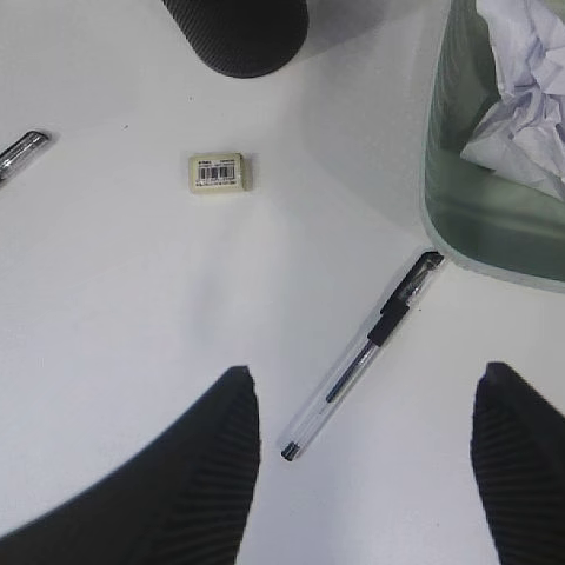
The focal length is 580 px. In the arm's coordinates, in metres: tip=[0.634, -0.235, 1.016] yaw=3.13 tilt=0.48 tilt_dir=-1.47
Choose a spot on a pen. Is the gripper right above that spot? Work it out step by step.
Pen: at (343, 379)
Spot straight below the gripper: (375, 321)
Offset right in the picture: about -0.021 m
Offset up in the picture: about -0.034 m
Picture right, in the arm's axes = (cos(yaw), sin(yaw)) = (cos(3.13), sin(3.13)) = (-1.000, 0.012)
Picture up, in the arm's axes = (-sin(yaw), cos(yaw)) = (-0.012, -1.000)
Move = offset right * picture right + offset up * picture up = -0.021 * (-1.000, 0.012) + (-0.034) * (-0.012, -1.000) = (0.021, 0.034) m
New position = tip + move = (0.634, -0.235) + (0.021, 0.034) = (0.655, -0.201) m
Distance to move = sqrt(0.021^2 + 0.034^2) = 0.040 m
Lined up (within 0.02 m)? 0.040 >= 0.02, so no
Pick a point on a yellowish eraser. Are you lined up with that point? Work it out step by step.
Yellowish eraser: at (217, 173)
Spot straight below the gripper: (375, 321)
Offset right in the picture: about -0.097 m
Offset up in the picture: about 0.091 m
Picture right, in the arm's axes = (cos(yaw), sin(yaw)) = (cos(3.13), sin(3.13)) = (-1.000, 0.012)
Picture up, in the arm's axes = (-sin(yaw), cos(yaw)) = (-0.012, -1.000)
Move = offset right * picture right + offset up * picture up = -0.097 * (-1.000, 0.012) + 0.091 * (-0.012, -1.000) = (0.096, -0.092) m
New position = tip + move = (0.634, -0.235) + (0.096, -0.092) = (0.730, -0.327) m
Distance to move = sqrt(0.096^2 + (-0.092)^2) = 0.133 m
Lined up (within 0.02 m)? 0.133 >= 0.02, so no
